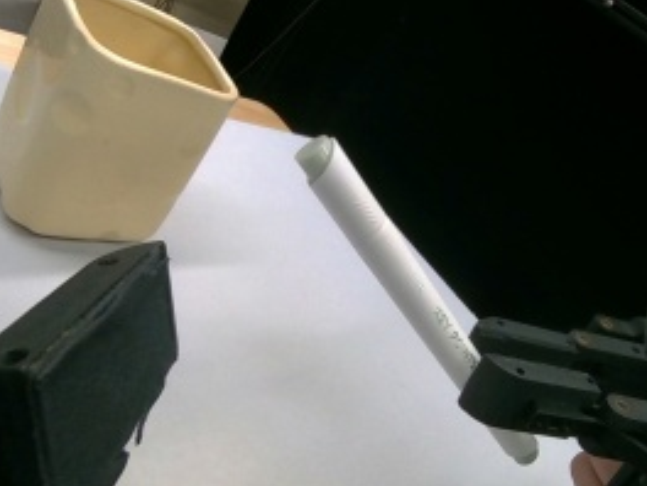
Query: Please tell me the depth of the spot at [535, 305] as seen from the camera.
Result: ~117.8 cm
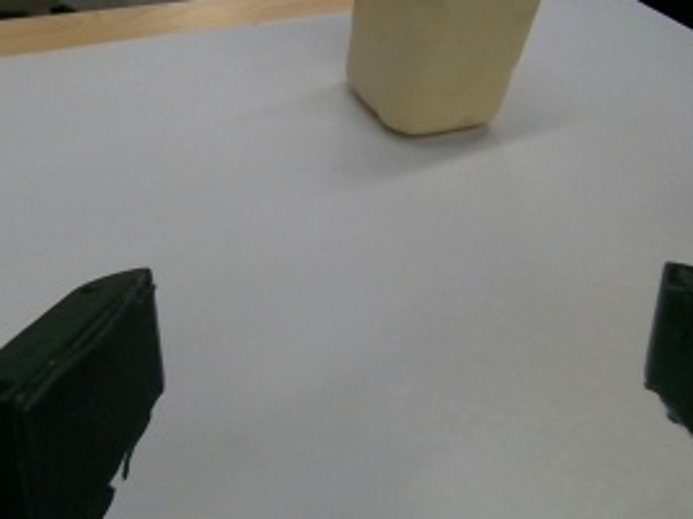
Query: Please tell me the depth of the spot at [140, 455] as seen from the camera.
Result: ~17.9 cm
